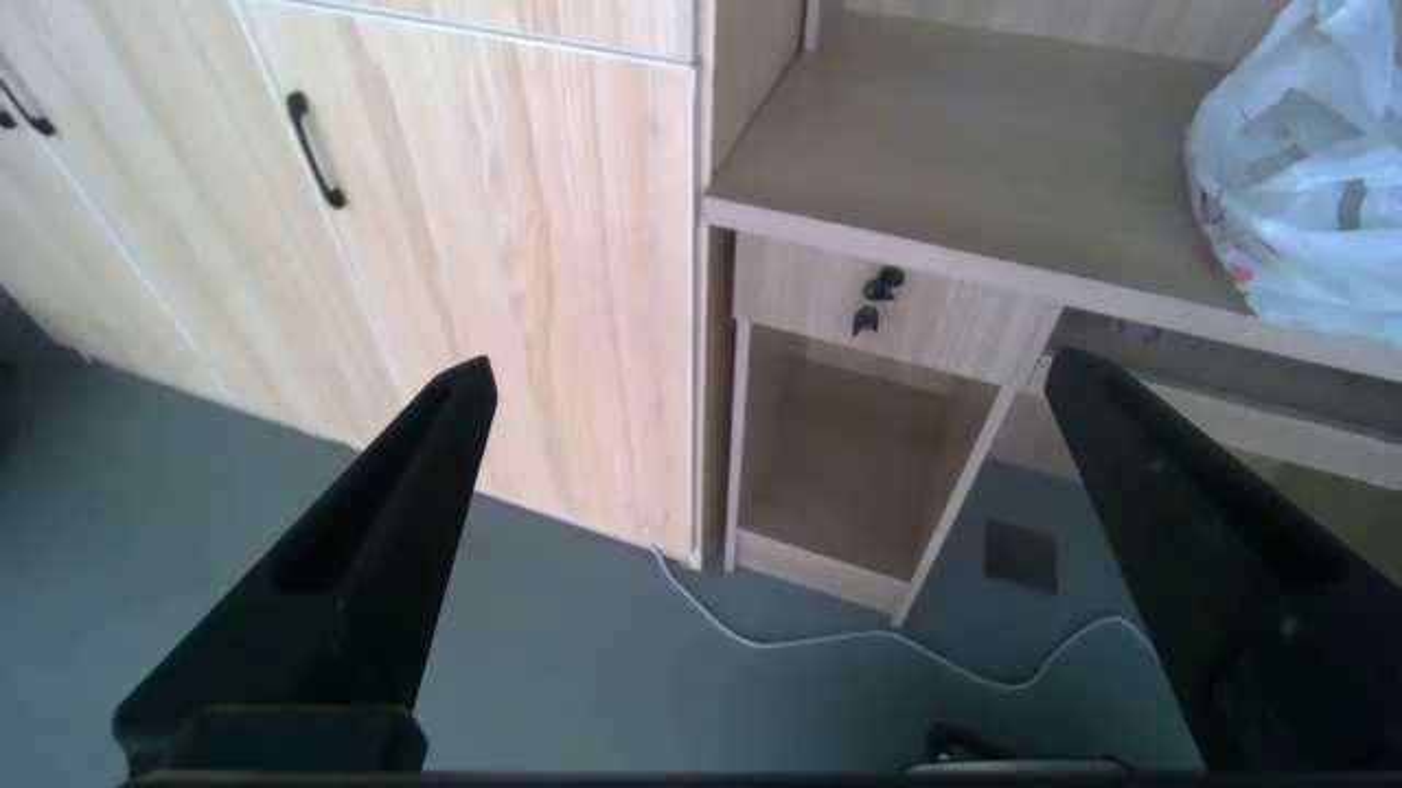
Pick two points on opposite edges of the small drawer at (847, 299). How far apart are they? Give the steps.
True span ≈ 26.3 cm
Edges: (737, 273), (1041, 347)
Span in pixels = √((1041 - 737)² + (347 - 273)²) = 313 px
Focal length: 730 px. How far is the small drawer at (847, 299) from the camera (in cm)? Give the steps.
Distance from the camera = focal length × true span / span in pixels = 730 × 26.3 / 313 = 61.3 cm
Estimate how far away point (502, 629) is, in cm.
98.5
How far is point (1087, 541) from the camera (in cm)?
107.8
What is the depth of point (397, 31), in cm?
57.2
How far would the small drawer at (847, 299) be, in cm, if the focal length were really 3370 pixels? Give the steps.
Distance from the camera = focal length × true span / span in pixels = 3370 × 26.3 / 313 = 283.2 cm
